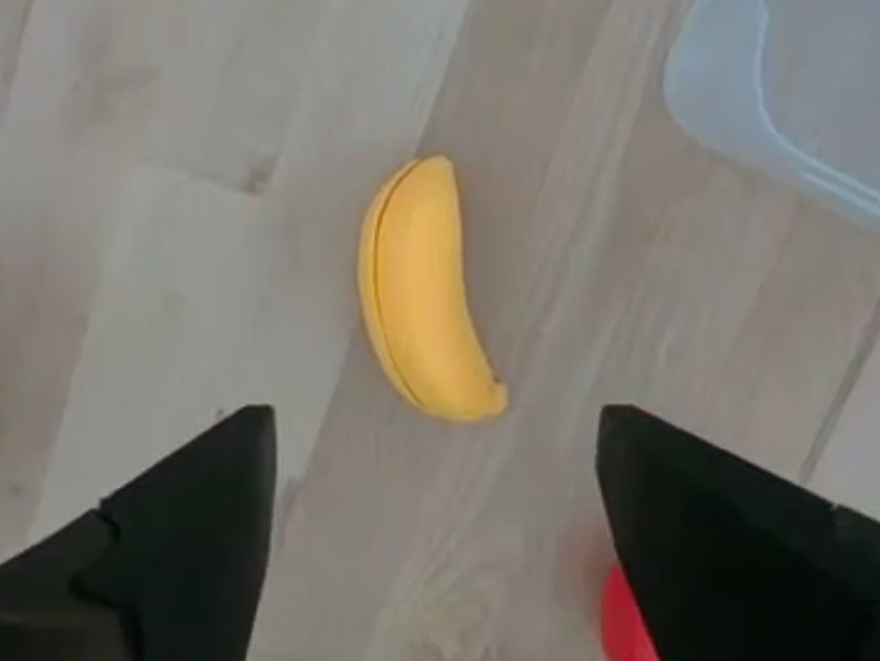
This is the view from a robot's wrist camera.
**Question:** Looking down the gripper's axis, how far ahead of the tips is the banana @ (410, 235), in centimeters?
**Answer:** Ignoring sideways offset, the banana @ (410, 235) is ahead of the fingertips along the gripper's pointing direction by 15.5cm.

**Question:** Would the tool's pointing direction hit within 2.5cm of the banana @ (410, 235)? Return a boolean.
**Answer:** True

